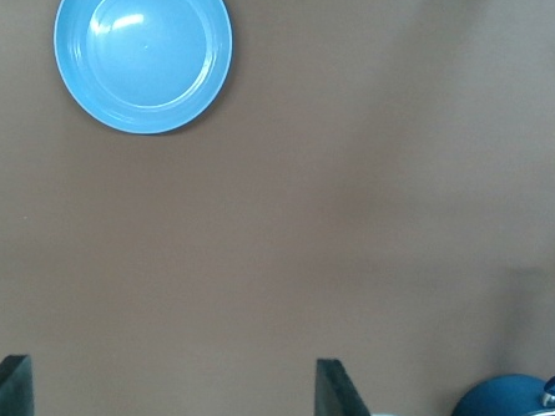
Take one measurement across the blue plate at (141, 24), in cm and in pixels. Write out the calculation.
True span ≈ 19.9 cm
Opposite edges: (54, 40), (231, 40)
Span in pixels = 231 - 54 = 177 px
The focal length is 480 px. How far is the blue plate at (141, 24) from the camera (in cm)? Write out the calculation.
Distance = focal length × true span / span in pixels = 480 × 19.9 / 177 = 54.0 cm
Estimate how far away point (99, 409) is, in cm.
66.5
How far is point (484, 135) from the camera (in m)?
0.558
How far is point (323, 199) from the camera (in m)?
0.585
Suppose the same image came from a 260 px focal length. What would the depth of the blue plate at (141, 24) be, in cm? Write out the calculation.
Distance = focal length × true span / span in pixels = 260 × 19.9 / 177 = 29.2 cm
